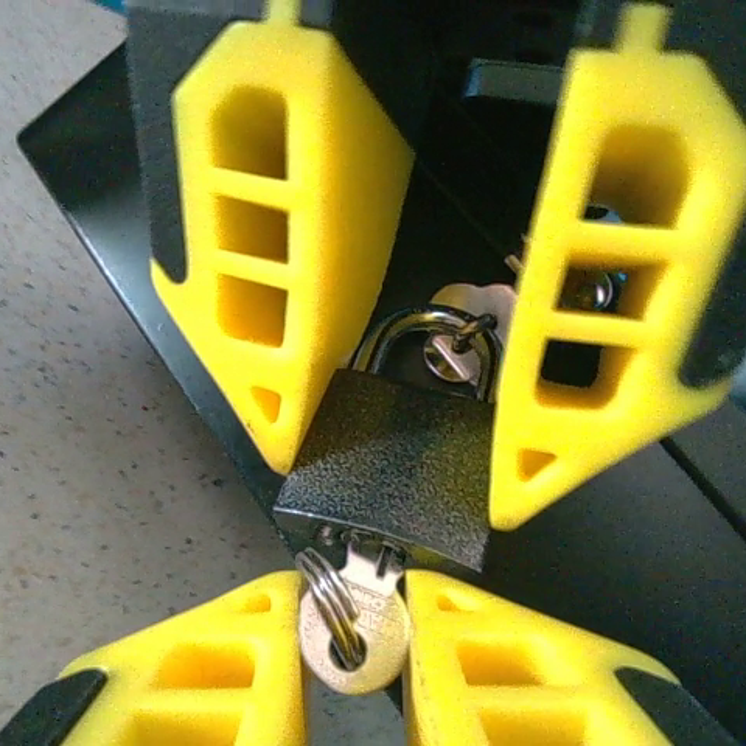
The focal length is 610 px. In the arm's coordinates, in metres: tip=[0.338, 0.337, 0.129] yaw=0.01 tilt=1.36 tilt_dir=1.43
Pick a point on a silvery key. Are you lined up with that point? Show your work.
Silvery key: pixel (369, 637)
Spot straight below the gripper: (356, 605)
Offset right in the image ≈ -0.004 m
Offset up in the image ≈ -0.009 m
Image right, in the arm's axes = (cos(yaw), sin(yaw)) = (cos(0.01), sin(0.01)) = (1.000, 0.010)
Image up, in the arm's axes = (-sin(yaw), cos(yaw)) = (-0.010, 1.000)
Move = offset right × image right + offset up × image up = -0.004 × (1.000, 0.010) + (-0.009) × (-0.010, 1.000) = (-0.004, -0.009) m
Goal = tip + move = (0.338, 0.337) + (-0.004, -0.009) = (0.334, 0.328) m
Length of the move = √((-0.004)² + (-0.009)²) = 0.010 m
Lined up (within 0.02 m)? 0.010 < 0.02, so yes
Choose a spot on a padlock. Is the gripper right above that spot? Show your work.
Padlock: pixel (400, 467)
Spot straight below the gripper: (356, 605)
Offset right in the image ≈ -0.006 m, after correcting for the viewing angle (in raw pixels, the point is right of the landing spot)
Offset up in the image ≈ 0.012 m
Image right, in the arm's axes = (cos(yaw), sin(yaw)) = (cos(0.01), sin(0.01)) = (1.000, 0.010)
Image up, in the arm's axes = (-sin(yaw), cos(yaw)) = (-0.010, 1.000)
Move = offset right × image right + offset up × image up = -0.006 × (1.000, 0.010) + 0.012 × (-0.010, 1.000) = (-0.006, 0.012) m
Goal = tip + move = (0.338, 0.337) + (-0.006, 0.012) = (0.332, 0.349) m
Length of the move = √((-0.006)² + 0.012²) = 0.013 m
Lined up (within 0.02 m)? 0.013 < 0.02, so yes
